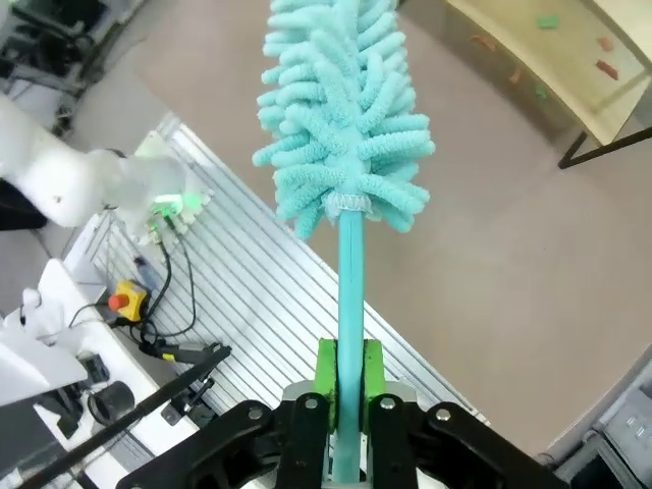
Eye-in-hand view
Operator: How far is pixel (300, 243) located from the handle at (349, 296), in inches? Digits only.
Robot: 25.3
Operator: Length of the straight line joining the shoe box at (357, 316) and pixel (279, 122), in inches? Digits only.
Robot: Shoe box not found.
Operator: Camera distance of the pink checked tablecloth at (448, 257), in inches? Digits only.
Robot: No pink checked tablecloth in this image.
